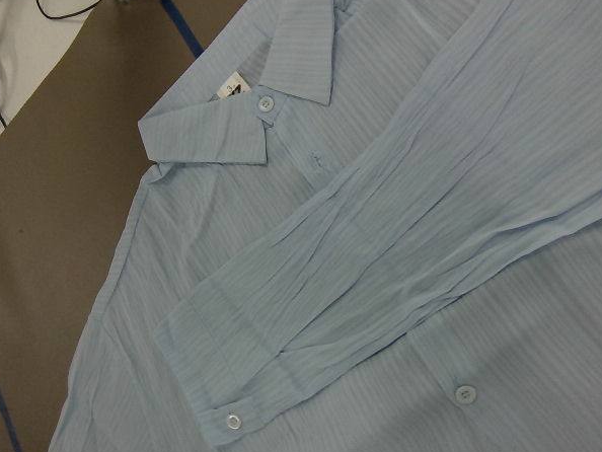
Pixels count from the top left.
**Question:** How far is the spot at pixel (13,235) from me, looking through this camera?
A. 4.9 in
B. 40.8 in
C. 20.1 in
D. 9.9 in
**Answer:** C

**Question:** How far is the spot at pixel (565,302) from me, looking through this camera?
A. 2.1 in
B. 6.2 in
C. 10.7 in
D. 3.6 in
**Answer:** C

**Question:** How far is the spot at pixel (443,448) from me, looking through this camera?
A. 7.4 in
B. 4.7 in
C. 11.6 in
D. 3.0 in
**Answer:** C

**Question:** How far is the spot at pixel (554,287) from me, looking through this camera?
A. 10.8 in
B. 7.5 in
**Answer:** A

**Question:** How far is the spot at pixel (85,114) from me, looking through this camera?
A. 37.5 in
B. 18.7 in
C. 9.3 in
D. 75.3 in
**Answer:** B

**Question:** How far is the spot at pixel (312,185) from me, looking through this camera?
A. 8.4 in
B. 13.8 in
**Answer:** B

